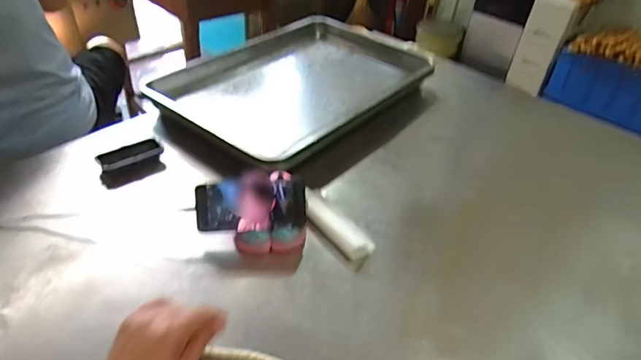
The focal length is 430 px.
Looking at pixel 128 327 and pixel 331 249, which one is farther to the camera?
pixel 331 249

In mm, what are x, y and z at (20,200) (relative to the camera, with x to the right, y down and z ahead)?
(-470, 31, 680)

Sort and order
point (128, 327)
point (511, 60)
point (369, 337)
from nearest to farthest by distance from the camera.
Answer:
point (128, 327) < point (369, 337) < point (511, 60)

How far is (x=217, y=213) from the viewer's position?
0.628 metres

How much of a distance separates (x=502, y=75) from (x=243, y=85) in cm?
160.7

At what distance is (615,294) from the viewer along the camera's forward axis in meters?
0.629

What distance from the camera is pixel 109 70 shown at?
1.187 meters

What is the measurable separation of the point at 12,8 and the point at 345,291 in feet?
2.548

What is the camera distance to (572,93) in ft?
6.177

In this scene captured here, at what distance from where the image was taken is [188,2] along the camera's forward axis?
1247mm

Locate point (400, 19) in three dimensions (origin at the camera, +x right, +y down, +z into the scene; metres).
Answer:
(0.482, -0.970, 2.613)

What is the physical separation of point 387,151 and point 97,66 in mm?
826

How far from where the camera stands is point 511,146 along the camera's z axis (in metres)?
0.855

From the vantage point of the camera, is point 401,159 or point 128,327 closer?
point 128,327

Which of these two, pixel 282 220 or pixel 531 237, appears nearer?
pixel 282 220

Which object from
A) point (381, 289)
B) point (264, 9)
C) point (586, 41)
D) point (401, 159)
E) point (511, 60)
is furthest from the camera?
point (511, 60)

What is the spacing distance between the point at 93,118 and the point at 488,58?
6.020ft

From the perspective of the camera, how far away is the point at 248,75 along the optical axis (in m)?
1.009

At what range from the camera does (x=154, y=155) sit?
0.775 meters

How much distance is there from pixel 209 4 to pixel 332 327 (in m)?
1.071

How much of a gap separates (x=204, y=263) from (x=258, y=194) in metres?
0.126

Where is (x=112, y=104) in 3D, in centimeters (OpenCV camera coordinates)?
(-55.6, -20.2, 116.2)

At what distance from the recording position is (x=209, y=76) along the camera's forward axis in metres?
0.965
